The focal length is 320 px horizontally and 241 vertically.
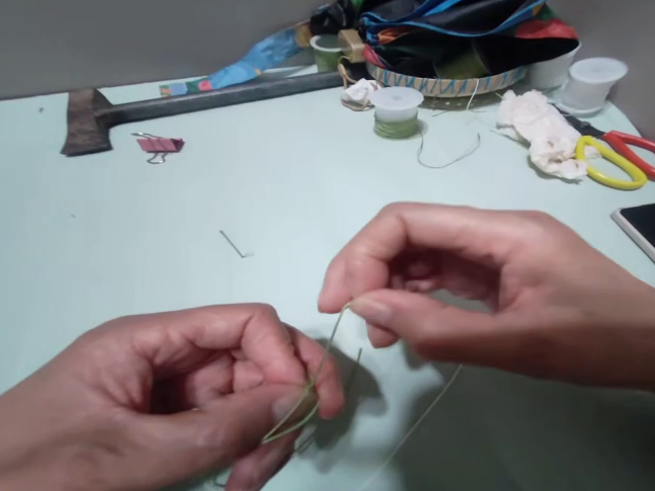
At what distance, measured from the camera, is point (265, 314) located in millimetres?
125

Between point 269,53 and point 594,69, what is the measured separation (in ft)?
1.127

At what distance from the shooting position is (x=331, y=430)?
0.561 feet

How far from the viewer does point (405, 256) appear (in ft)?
0.417

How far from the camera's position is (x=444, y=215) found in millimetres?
94

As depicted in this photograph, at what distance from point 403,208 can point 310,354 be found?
0.084m

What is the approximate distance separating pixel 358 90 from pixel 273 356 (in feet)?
1.135

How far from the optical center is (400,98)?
277 millimetres

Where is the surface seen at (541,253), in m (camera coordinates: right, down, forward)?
(0.061, 0.003, 0.082)

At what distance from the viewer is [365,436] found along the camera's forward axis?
0.544 ft

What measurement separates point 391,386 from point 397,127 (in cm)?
28.1

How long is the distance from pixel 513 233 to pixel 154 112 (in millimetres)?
410

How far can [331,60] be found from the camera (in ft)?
1.202

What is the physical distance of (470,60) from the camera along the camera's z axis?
0.294 meters

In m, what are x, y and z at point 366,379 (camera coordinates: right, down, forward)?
(0.023, 0.100, 0.181)

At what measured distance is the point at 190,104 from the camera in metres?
0.368

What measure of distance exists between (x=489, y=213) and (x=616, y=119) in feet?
1.154

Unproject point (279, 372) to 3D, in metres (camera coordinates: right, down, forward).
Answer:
(-0.015, 0.058, 0.116)
